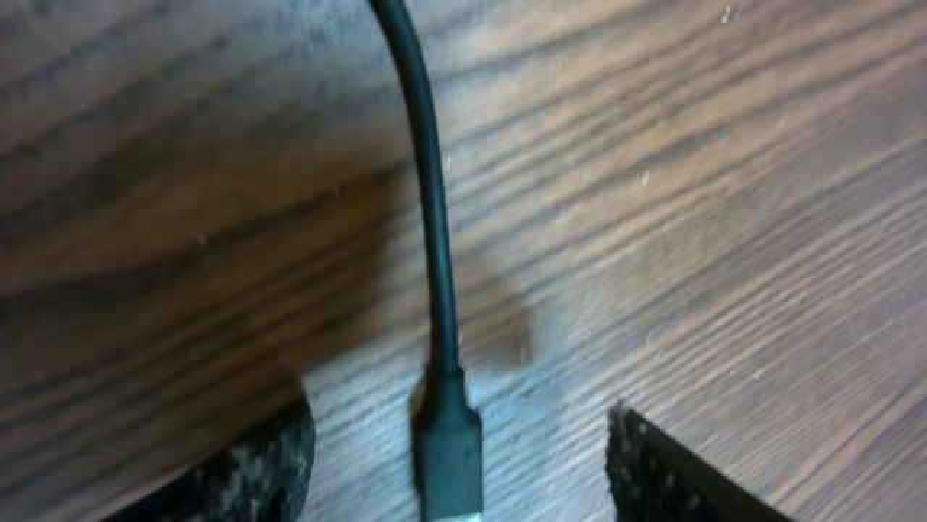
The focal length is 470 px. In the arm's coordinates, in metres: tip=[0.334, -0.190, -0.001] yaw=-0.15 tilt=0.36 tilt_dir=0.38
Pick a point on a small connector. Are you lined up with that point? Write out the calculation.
Small connector: at (445, 422)
Where the gripper would land: (449, 407)
Offset right in the picture ~ -0.002 m
Offset up in the picture ~ -0.003 m
Picture right, in the arm's axes = (cos(yaw), sin(yaw)) = (cos(-0.15), sin(-0.15)) = (0.989, -0.149)
Picture up, in the arm's axes = (-sin(yaw), cos(yaw)) = (0.149, 0.989)
Move = offset right * picture right + offset up * picture up = -0.002 * (0.989, -0.149) + (-0.003) * (0.149, 0.989) = (-0.002, -0.003) m
Goal = tip + move = (0.334, -0.190) + (-0.002, -0.003) = (0.332, -0.193) m
Length of the move = sqrt((-0.002)**2 + (-0.003)**2) = 0.004 m
Lined up (within 0.02 m)? 0.004 < 0.02, so yes
